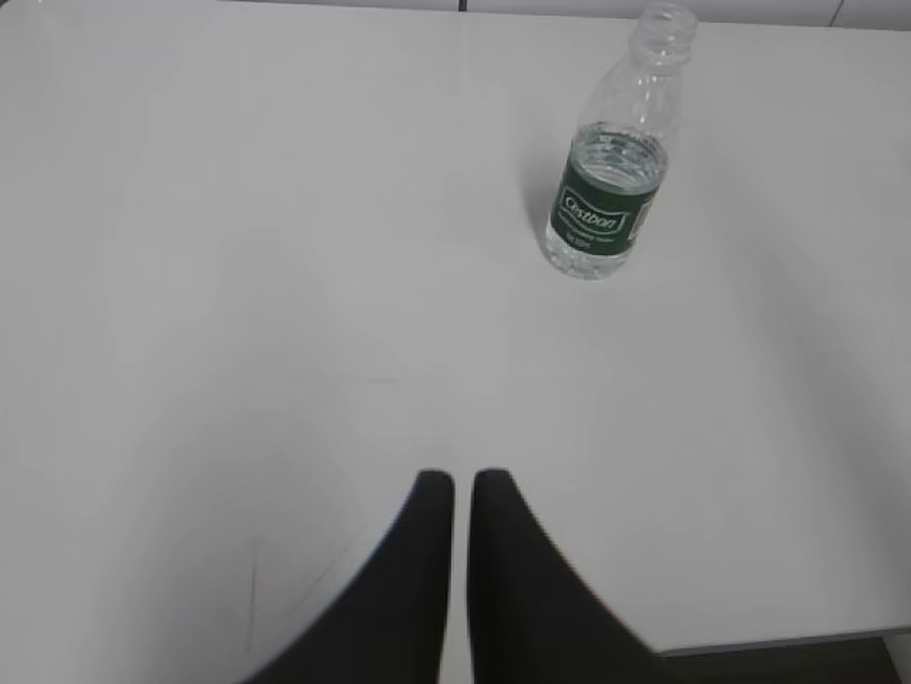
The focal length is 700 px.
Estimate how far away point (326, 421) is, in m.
0.379
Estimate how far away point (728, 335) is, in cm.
44.6
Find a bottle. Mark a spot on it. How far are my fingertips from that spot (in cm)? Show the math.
Where the fingertips would meet: pixel (468, 503), depth ≈ 12.0 cm
Bottle: pixel (628, 124), depth ≈ 38.9 cm
Forward = object depth - fingertip depth = 38.9 - 12.0 = 26.9 cm
Right of the fingertips ≈ 9.3 cm
Down from the fingertips ≈ -13.9 cm
Total distance = √(forward² + right² + down²) = √(26.9² + 9.3² + (-13.9)²) = 31.7 cm
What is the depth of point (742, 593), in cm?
34.2
